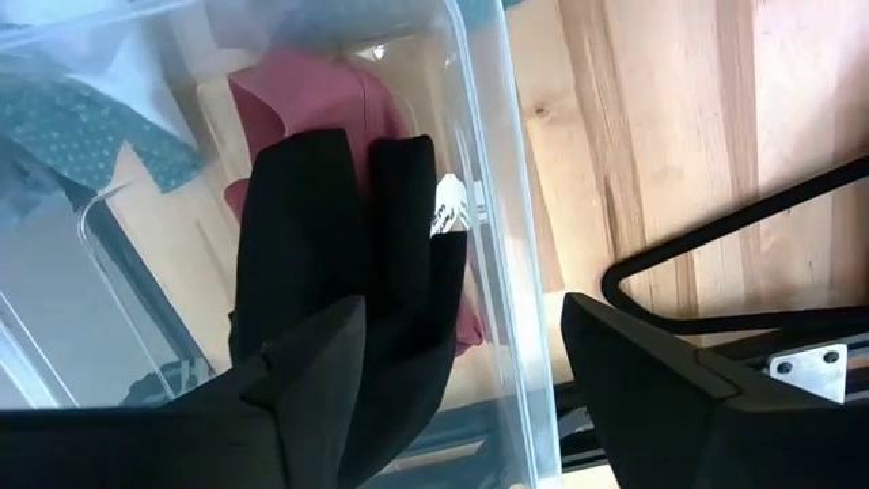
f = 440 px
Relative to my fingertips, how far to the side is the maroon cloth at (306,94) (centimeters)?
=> Close to 6.6 cm left.
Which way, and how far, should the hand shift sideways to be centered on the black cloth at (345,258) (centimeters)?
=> Around 4.8 cm left.
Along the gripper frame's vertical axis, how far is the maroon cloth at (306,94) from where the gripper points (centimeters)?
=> Offset is 4.9 cm up.
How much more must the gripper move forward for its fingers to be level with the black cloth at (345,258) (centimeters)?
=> 7.7 cm more.
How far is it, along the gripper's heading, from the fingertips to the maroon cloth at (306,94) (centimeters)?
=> Still 10.8 cm.
